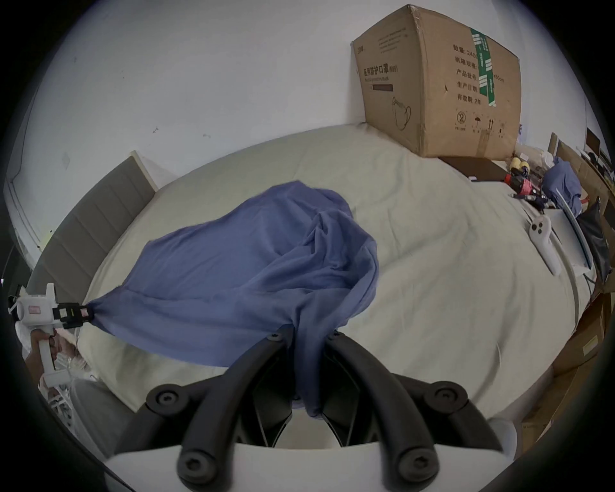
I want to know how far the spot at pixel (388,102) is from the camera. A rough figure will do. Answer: 0.52 m
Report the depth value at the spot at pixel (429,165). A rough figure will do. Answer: 0.40 m
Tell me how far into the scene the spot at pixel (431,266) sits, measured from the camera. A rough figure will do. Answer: 0.22 m
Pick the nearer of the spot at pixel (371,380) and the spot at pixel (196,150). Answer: the spot at pixel (371,380)
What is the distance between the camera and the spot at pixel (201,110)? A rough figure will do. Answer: 0.74 m
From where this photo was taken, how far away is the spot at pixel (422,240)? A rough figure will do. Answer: 0.25 m
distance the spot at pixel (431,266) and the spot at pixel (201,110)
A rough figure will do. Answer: 1.24 m
